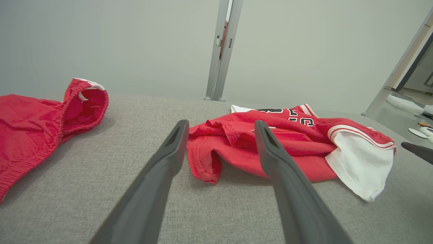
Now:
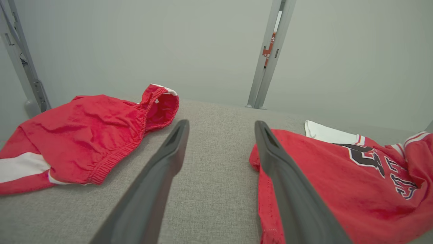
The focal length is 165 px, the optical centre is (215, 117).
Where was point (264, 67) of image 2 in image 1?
[219, 57]
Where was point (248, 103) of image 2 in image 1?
[206, 95]
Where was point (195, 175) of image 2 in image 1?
[124, 179]
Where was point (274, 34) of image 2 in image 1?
[226, 23]
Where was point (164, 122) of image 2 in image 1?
[92, 122]
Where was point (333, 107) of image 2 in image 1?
[287, 95]
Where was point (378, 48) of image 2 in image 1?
[323, 37]
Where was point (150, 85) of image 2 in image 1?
[73, 80]
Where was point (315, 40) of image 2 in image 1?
[266, 29]
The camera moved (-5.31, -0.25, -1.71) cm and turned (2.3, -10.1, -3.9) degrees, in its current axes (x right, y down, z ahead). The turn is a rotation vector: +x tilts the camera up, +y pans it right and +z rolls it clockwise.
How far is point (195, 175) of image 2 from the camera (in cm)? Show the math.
Same point in image 1: (124, 179)
Lens distortion: small
Without the rotation = (124, 179) rotated by (-2.3, 10.1, 3.9) degrees = (154, 176)
Parallax in x = 154 − 195 = -41 px
Pixels from centre = 154 − 215 = -61 px
Depth = (focal length × move right − pixels from centre × move ahead) / parallax = (165 × (-5.31) − (-61) × (-1.71)) / (-41) = (-876.15 − 104.31) / (-41) = -980.46 / (-41) = 23.9 cm
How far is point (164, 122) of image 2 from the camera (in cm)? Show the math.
Same point in image 1: (92, 122)
Lens distortion: small
Without the rotation = (92, 122) rotated by (-2.3, 10.1, 3.9) degrees = (132, 121)
Parallax in x = 132 − 164 = -32 px
Pixels from centre = 132 − 215 = -83 px
Depth = (focal length × move right − pixels from centre × move ahead) / parallax = (165 × (-5.31) − (-83) × (-1.71)) / (-32) = (-876.15 − 141.93) / (-32) = -1018.08 / (-32) = 31.8 cm
